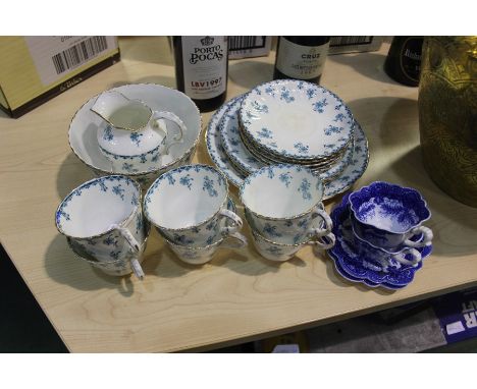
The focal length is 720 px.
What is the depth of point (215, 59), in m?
0.946
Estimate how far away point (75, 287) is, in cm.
84.0
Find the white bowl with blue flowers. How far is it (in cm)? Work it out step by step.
Position in the image: (151, 161)
Edge pixels: (71, 148), (201, 122)
Size in pixels = √((201 − 71)² + (148 − 122)²) = 133 px
Actual size ≈ 16.9 cm
Distance = focal length × actual size / size in pixels = 720 × 16.9 / 133 = 91.5 cm
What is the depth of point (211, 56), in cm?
94.0
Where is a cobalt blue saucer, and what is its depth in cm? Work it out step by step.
Position in the image: (363, 264)
Edge pixels: (332, 231), (406, 285)
Size in pixels = √((406 − 332)² + (285 − 231)²) = 92 px
Actual size ≈ 10.8 cm
Distance = focal length × actual size / size in pixels = 720 × 10.8 / 92 = 84.5 cm
